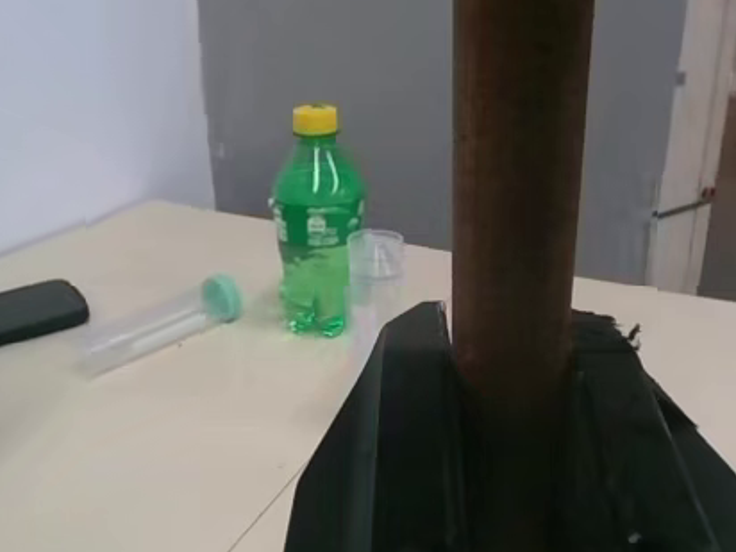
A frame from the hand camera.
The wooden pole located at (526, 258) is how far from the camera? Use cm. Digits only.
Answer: 6.8
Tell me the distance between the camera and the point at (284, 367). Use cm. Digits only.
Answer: 48.2
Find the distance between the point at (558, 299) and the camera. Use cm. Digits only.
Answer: 7.0
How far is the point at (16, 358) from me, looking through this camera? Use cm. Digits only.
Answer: 50.5
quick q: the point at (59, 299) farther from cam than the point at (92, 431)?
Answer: yes
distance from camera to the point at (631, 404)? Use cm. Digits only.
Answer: 6.9
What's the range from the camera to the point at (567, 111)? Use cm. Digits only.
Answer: 6.4
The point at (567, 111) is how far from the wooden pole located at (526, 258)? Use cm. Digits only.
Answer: 1.4
